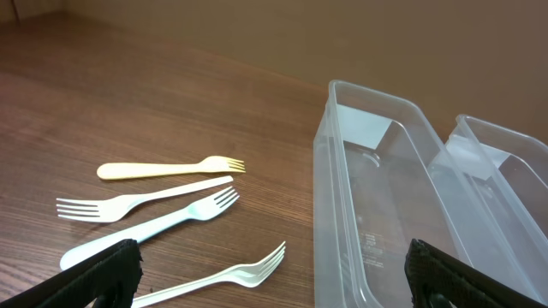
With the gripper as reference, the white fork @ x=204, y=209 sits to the left.
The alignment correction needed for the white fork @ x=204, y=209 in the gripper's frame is 7.2 centimetres left and 10.4 centimetres down.
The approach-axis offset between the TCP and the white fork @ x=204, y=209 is 16.1 centimetres.
